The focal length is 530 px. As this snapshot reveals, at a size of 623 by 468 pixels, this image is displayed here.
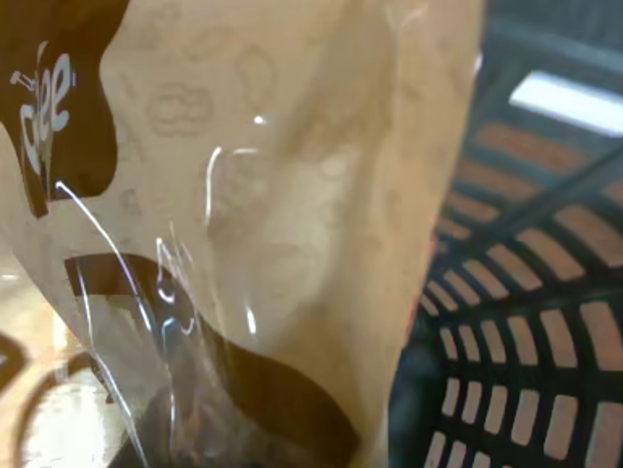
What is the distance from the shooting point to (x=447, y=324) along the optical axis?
0.287m

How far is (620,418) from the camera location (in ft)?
0.573

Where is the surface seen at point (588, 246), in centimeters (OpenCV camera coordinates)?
(8.4, 0.4, 17.4)

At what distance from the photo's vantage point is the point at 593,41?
0.354 ft

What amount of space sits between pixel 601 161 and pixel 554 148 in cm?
1.1

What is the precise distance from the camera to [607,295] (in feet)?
0.588

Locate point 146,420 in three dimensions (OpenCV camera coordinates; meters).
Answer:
(-0.025, 0.028, 0.077)

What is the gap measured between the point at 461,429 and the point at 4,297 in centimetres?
21.2

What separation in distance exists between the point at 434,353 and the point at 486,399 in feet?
0.169

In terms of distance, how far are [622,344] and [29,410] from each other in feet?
0.674

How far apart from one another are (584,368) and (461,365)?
0.091 metres

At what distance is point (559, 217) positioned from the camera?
6.74 inches

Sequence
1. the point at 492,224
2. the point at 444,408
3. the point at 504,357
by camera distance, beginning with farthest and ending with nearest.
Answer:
the point at 444,408
the point at 504,357
the point at 492,224

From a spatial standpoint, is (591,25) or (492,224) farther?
(492,224)

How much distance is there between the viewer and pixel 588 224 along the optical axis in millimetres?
166

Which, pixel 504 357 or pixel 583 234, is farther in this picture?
pixel 504 357

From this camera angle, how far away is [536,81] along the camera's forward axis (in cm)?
12.3

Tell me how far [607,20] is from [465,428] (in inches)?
8.11

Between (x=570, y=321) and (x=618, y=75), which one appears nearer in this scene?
(x=618, y=75)

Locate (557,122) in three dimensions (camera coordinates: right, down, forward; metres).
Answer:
(0.058, -0.027, 0.134)

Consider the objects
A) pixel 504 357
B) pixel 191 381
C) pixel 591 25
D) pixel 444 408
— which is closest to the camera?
pixel 191 381

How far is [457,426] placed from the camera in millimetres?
268

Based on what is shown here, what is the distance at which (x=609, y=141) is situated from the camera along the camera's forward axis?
13.3 centimetres
